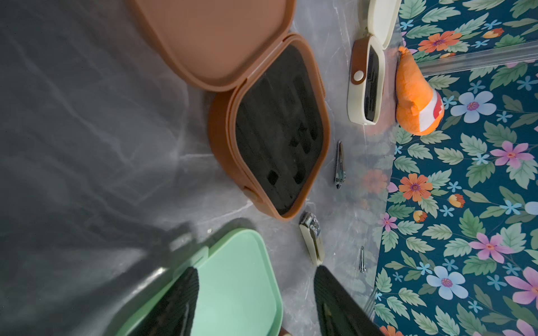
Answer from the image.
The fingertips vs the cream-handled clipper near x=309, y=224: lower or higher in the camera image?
lower
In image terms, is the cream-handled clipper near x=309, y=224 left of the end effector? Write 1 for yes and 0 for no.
0
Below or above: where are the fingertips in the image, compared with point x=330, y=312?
above
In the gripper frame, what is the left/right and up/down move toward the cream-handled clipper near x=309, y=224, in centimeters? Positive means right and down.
(5.2, 5.2)
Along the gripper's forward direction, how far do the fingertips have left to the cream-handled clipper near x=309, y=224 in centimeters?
9.2
